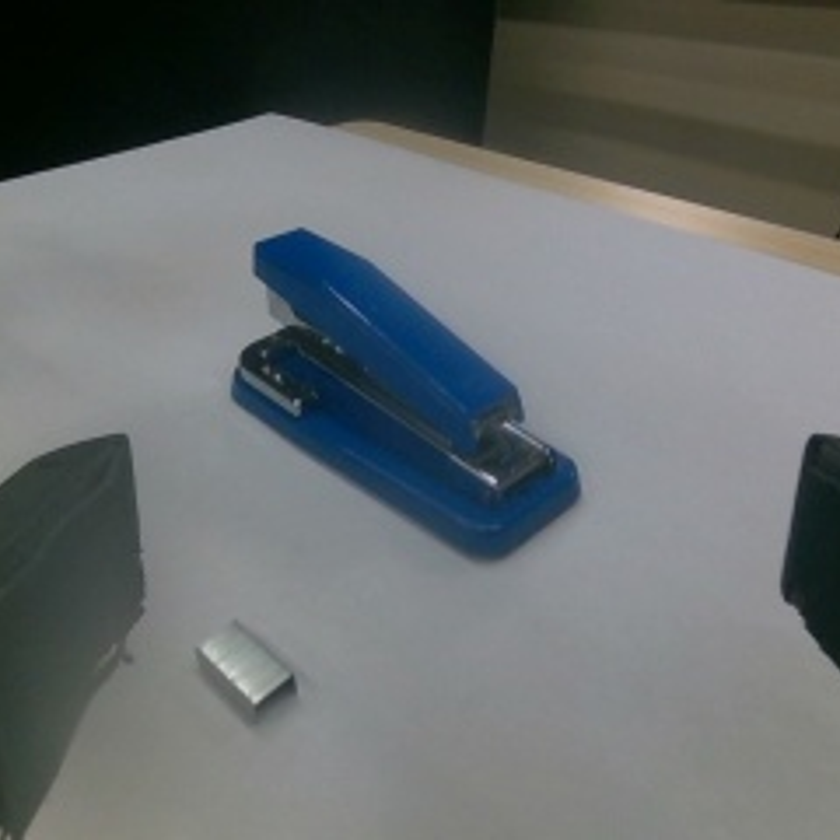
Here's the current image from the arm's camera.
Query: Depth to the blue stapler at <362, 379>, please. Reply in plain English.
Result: The range from the camera to the blue stapler at <362, 379> is 256 millimeters.
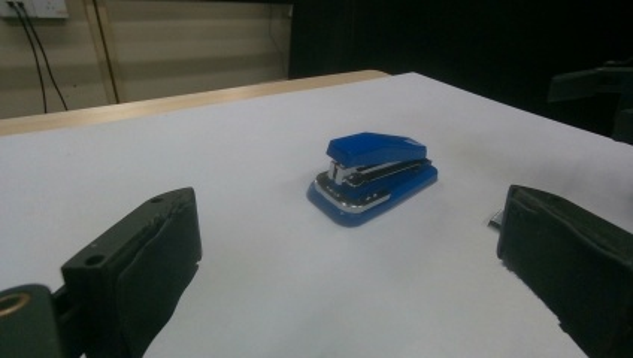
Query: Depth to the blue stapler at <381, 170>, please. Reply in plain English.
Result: The range from the camera to the blue stapler at <381, 170> is 278 millimeters.
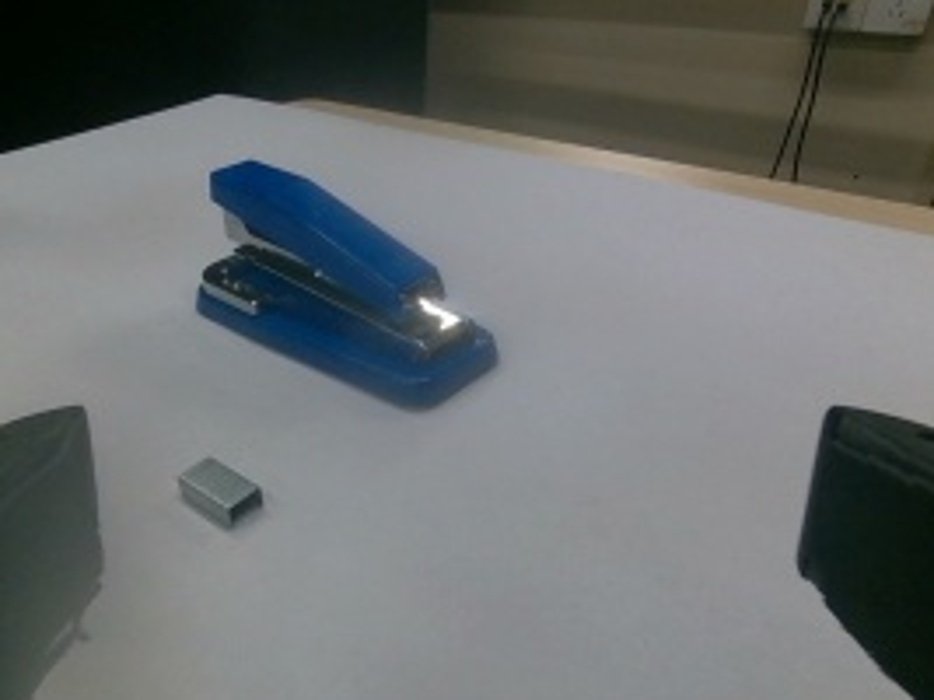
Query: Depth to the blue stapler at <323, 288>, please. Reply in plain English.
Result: The range from the camera to the blue stapler at <323, 288> is 292 millimeters.
